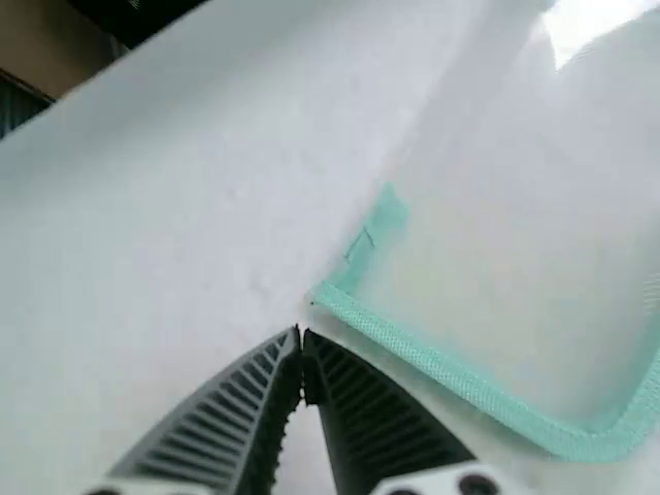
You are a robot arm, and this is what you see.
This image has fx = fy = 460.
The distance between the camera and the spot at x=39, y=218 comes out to thirty-three centimetres.
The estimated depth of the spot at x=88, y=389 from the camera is twenty-five centimetres.
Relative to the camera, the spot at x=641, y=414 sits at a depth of fifteen centimetres.
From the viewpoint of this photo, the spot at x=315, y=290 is twenty-two centimetres away.
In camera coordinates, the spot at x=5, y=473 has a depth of twenty-five centimetres.
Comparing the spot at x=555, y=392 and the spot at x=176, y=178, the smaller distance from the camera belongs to the spot at x=555, y=392.
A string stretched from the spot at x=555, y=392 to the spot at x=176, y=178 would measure twenty-four centimetres.
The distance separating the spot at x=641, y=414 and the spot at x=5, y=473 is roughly thirty-one centimetres.
